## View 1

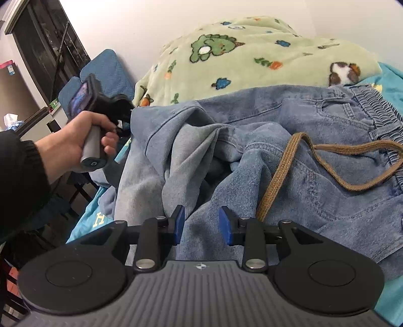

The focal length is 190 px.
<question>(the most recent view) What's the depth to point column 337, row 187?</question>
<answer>The estimated depth of point column 337, row 187 from the camera is 17.1 cm.</answer>
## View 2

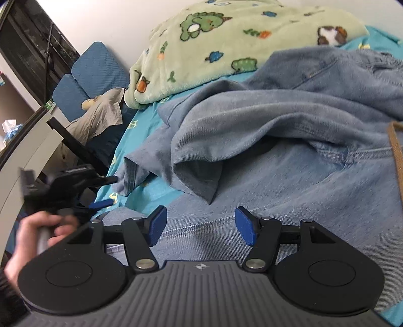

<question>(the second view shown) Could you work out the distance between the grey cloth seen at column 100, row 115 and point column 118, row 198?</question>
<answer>The direct distance between the grey cloth seen at column 100, row 115 and point column 118, row 198 works out to 66.3 cm.</answer>
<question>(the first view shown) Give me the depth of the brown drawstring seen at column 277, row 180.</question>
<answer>The z-distance from the camera to the brown drawstring seen at column 277, row 180 is 15.1 cm.</answer>
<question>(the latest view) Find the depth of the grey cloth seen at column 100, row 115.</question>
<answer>In camera coordinates, the grey cloth seen at column 100, row 115 has a depth of 84.0 cm.</answer>
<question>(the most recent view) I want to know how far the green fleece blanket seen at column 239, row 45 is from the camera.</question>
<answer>The estimated depth of the green fleece blanket seen at column 239, row 45 from the camera is 44.8 cm.</answer>
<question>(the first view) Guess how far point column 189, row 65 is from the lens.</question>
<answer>Seen from the camera, point column 189, row 65 lies at a depth of 56.5 cm.</answer>
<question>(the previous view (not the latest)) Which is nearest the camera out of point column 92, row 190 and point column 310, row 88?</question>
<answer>For point column 92, row 190 versus point column 310, row 88, closer to the camera is point column 310, row 88.</answer>
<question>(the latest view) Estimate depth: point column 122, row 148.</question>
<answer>The z-distance from the camera to point column 122, row 148 is 55.0 cm.</answer>
